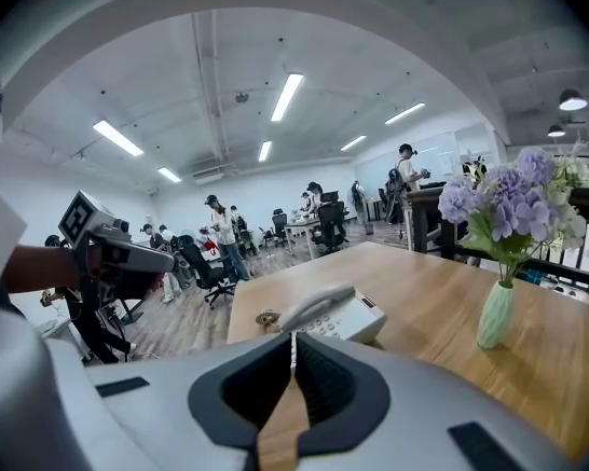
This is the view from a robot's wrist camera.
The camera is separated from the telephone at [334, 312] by 12.9in.
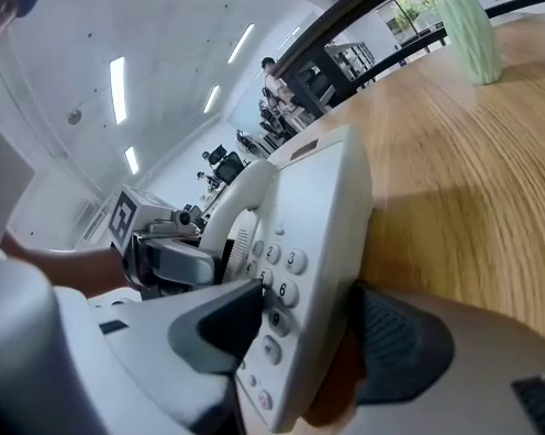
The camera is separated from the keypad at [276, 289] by 4.1in.
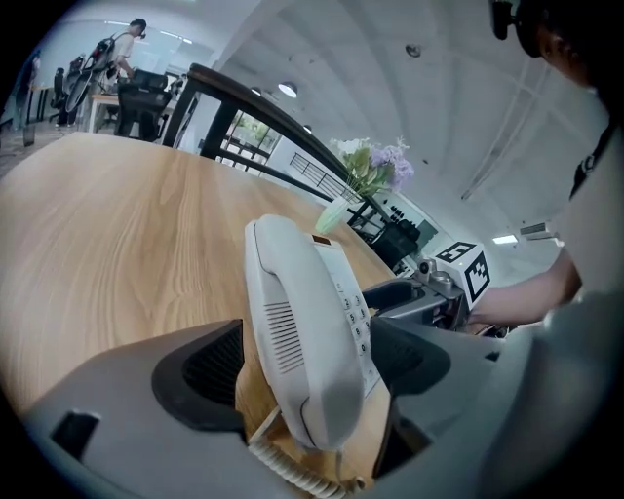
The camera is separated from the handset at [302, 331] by 3.3in.
